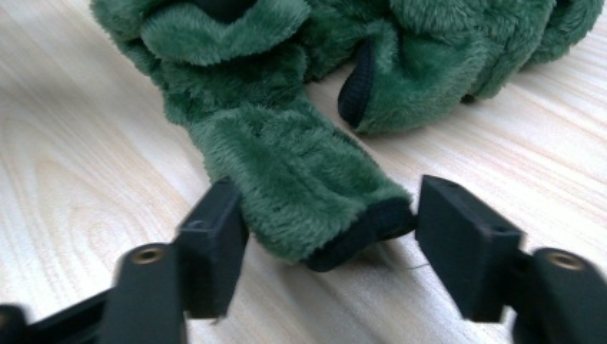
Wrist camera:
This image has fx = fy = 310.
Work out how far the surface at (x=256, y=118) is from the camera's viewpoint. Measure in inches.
4.1 in or so.

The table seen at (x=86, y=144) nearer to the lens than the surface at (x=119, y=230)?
no

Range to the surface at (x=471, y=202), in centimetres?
7.3 cm from the camera.

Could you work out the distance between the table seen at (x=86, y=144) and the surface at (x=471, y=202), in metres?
Approximately 0.171 m.

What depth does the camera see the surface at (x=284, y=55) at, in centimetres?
The depth is 12.3 cm.

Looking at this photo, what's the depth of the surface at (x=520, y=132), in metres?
Approximately 0.139 m.

